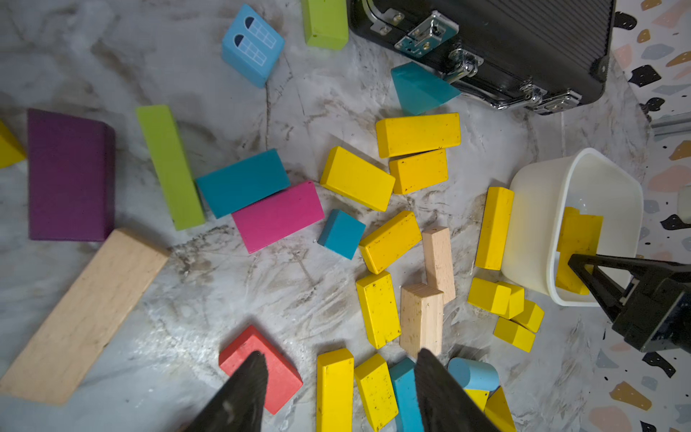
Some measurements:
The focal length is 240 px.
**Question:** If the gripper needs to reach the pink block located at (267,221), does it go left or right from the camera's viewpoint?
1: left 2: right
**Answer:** 1: left

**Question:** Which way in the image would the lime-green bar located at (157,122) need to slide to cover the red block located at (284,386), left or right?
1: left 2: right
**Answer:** 2: right

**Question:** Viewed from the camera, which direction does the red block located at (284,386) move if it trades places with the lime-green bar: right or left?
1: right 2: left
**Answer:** 2: left

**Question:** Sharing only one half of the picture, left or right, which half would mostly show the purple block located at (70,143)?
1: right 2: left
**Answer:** 2: left

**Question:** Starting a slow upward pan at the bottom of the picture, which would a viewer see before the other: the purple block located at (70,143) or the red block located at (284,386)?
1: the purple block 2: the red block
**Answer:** 2: the red block

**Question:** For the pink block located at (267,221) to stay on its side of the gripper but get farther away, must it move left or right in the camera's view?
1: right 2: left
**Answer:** 2: left

